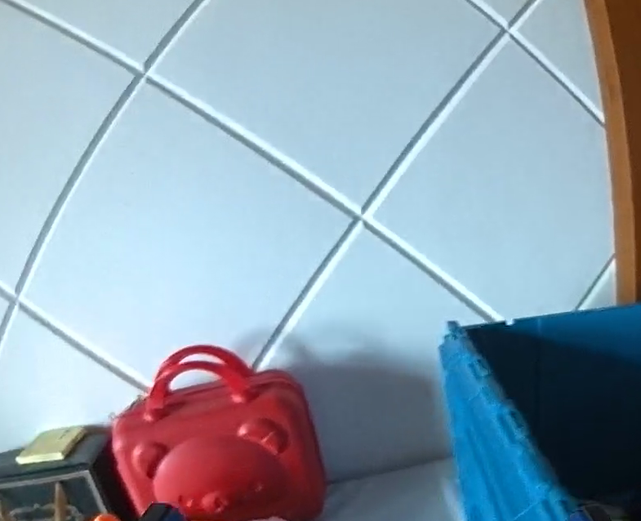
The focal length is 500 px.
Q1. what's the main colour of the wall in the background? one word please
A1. white

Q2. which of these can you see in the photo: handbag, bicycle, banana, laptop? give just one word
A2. handbag

Q3. Checking: how far is the glossy red bear case located at (223, 453) from my camera right now in inches?
A3. 24.8

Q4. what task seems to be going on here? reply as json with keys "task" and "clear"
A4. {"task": "unknown, nothing is visibly being held or moved", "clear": false}

